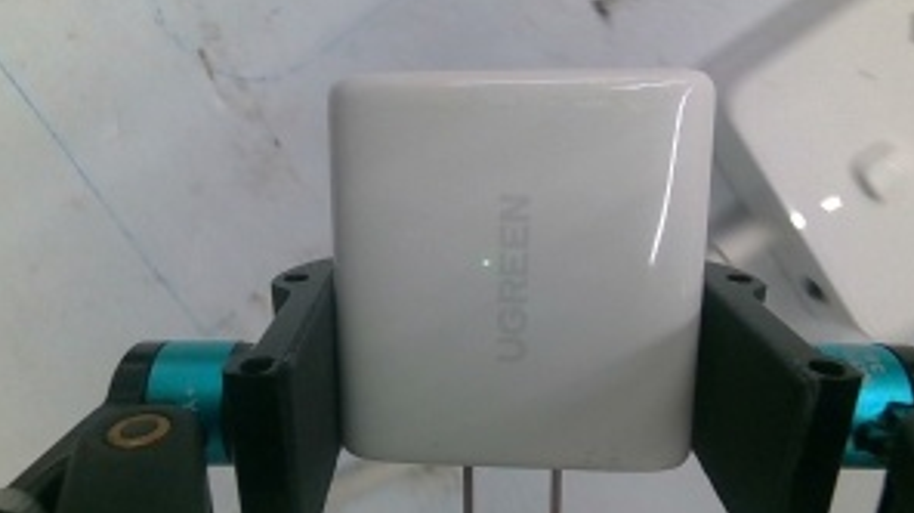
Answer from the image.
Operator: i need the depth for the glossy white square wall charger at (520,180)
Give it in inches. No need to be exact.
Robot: 3 inches
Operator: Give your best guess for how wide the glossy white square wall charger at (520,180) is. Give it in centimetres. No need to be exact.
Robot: 5 centimetres
